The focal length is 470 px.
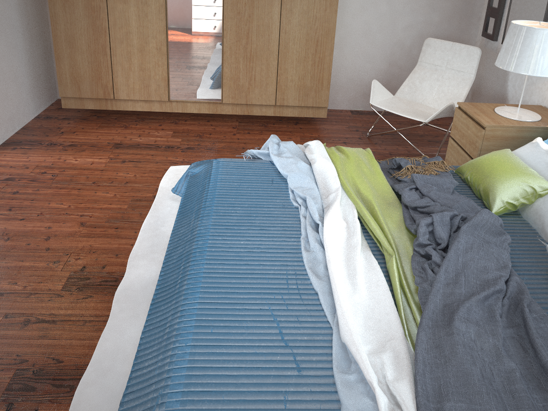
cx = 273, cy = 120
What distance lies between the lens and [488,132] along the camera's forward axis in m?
2.88

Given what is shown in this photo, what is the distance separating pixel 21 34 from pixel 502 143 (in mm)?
3594

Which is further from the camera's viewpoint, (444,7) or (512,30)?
(444,7)

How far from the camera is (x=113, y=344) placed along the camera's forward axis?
5.90 ft

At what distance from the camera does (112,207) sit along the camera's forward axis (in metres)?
2.72

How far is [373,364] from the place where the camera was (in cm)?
136

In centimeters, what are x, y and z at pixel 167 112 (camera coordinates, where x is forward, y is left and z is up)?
(423, 97, 8)

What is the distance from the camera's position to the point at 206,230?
6.72 feet

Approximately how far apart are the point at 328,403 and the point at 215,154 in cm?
230

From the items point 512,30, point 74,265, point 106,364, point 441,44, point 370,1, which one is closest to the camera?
point 106,364

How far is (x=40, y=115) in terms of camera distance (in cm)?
400

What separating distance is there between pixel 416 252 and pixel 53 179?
2.30 m

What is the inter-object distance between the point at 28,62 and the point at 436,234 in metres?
3.42

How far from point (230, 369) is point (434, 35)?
3.67 metres

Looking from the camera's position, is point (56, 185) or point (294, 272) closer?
point (294, 272)

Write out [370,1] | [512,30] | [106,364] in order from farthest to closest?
1. [370,1]
2. [512,30]
3. [106,364]

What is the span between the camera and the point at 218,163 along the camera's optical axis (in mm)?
2665

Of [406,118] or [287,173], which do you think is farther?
[406,118]

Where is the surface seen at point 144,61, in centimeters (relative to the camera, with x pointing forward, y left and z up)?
(371, 103, 47)

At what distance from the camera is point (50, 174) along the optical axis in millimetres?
3051

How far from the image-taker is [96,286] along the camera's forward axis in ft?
6.94

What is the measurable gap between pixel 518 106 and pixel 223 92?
216cm

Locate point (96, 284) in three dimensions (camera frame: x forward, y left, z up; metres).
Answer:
(2.12, 0.81, -0.75)
